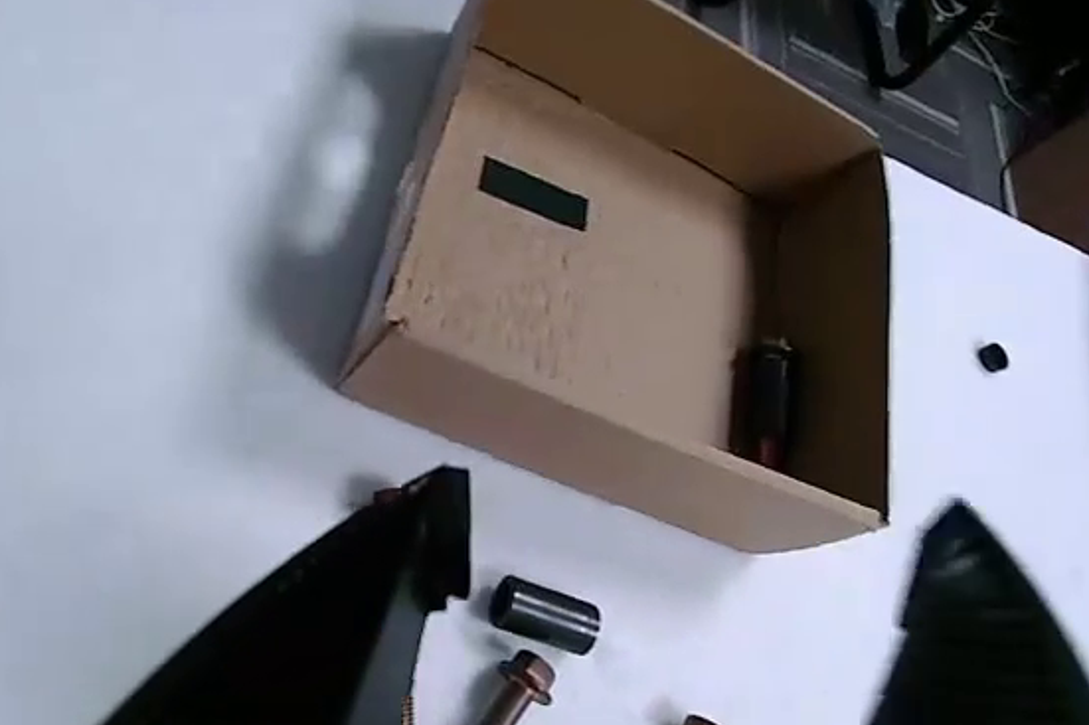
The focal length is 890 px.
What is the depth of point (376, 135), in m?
0.353
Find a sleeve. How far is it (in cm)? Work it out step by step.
Position in the image: (546, 615)
Edges: (493, 598), (598, 633)
Size in pixels = √((598 − 493)² + (633 − 598)²) = 111 px
True size ≈ 3.7 cm
Depth = focal length × true size / size in pixels = 890 × 3.7 / 111 = 29.7 cm
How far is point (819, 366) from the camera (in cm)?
37.4
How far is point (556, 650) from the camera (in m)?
0.306
